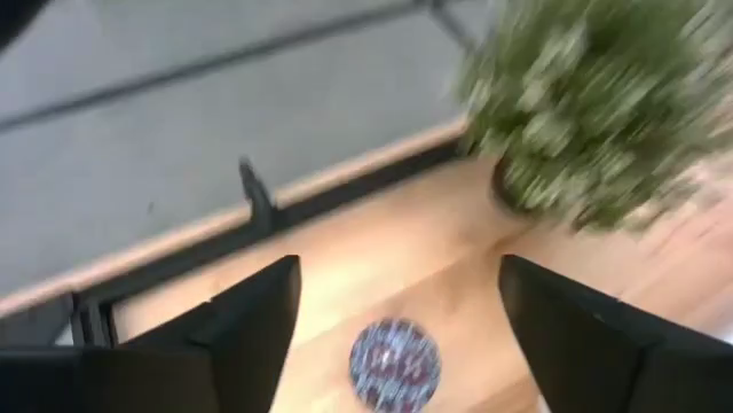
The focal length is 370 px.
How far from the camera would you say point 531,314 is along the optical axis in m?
0.089

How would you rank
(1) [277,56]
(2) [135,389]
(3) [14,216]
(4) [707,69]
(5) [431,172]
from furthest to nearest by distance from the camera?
(1) [277,56], (3) [14,216], (5) [431,172], (4) [707,69], (2) [135,389]

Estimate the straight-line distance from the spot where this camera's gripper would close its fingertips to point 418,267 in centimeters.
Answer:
21.4

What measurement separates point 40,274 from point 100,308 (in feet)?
3.932

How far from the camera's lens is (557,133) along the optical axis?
208 mm

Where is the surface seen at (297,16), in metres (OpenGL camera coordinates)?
(-0.364, 0.975, -1.856)

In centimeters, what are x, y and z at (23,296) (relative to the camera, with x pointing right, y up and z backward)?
(-27.0, -6.7, -28.6)

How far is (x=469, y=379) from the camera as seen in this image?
0.903 feet

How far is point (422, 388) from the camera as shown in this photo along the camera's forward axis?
0.240 meters

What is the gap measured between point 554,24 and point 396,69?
61.32 inches

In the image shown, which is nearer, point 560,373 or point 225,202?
point 560,373

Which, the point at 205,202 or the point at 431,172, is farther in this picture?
the point at 205,202

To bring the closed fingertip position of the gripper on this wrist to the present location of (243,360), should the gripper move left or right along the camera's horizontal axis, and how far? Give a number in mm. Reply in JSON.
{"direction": "left", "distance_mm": 34}

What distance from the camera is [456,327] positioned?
295mm

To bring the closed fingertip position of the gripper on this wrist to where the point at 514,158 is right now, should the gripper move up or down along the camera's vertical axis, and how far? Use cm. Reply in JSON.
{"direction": "up", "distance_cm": 5.1}

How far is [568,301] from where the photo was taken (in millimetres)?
76

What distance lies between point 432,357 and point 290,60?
168.7 centimetres

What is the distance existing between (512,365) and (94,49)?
211.5 centimetres

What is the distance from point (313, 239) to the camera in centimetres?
32.9

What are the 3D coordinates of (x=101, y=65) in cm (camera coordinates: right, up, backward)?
(-118.1, 63.7, -161.6)

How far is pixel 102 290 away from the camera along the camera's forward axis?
0.293 meters

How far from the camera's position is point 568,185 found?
0.213 metres

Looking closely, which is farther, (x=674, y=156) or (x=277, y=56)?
(x=277, y=56)

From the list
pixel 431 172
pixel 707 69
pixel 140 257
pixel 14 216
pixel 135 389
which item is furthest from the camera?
pixel 14 216

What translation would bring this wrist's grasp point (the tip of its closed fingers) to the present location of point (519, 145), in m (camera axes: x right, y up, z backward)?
(0.081, 0.059, -0.115)

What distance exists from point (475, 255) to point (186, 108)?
153.1cm

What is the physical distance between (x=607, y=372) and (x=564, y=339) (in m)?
0.012
